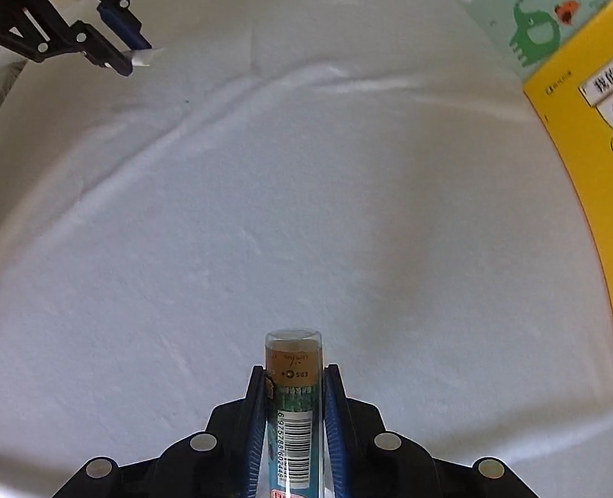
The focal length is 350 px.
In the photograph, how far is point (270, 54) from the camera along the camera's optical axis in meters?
0.271

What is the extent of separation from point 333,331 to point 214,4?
0.378 meters

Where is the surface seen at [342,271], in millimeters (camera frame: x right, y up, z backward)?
(21, -13, -199)

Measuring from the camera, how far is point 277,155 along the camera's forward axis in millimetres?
227

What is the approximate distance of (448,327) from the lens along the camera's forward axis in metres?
0.188

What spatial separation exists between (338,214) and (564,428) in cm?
22.0

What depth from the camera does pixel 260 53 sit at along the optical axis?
0.272 meters

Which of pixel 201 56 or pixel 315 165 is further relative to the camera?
pixel 201 56

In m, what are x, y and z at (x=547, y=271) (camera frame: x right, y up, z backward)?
(0.176, -0.010, -0.205)

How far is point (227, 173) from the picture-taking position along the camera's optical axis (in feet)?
0.724

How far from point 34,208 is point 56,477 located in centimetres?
20.6

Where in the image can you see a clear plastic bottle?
[293, 421]

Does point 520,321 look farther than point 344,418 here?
Yes

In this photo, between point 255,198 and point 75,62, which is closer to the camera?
point 255,198

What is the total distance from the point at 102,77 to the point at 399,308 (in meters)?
0.338

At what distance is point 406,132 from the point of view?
0.240 m

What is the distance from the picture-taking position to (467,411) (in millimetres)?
170

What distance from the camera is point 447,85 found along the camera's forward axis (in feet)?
0.877
